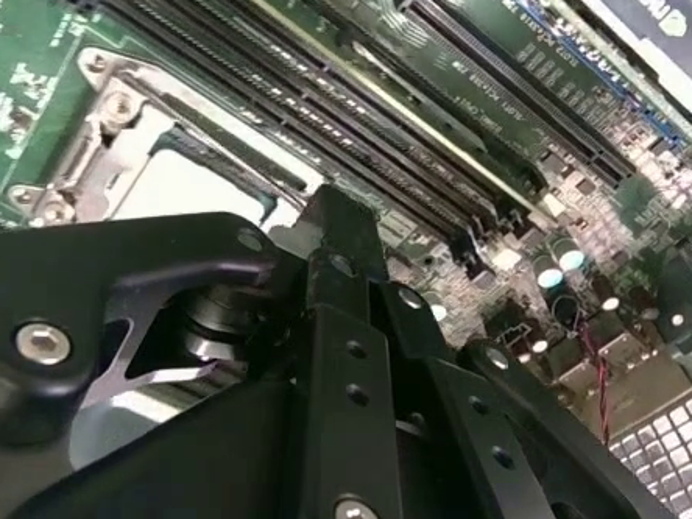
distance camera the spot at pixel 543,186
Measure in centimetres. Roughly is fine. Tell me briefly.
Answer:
Close to 19 centimeters.
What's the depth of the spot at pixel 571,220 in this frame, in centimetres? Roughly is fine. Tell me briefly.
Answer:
About 22 centimeters from the camera.
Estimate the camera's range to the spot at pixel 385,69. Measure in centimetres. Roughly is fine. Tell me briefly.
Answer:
About 18 centimeters.
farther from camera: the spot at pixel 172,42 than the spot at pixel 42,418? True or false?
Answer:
true
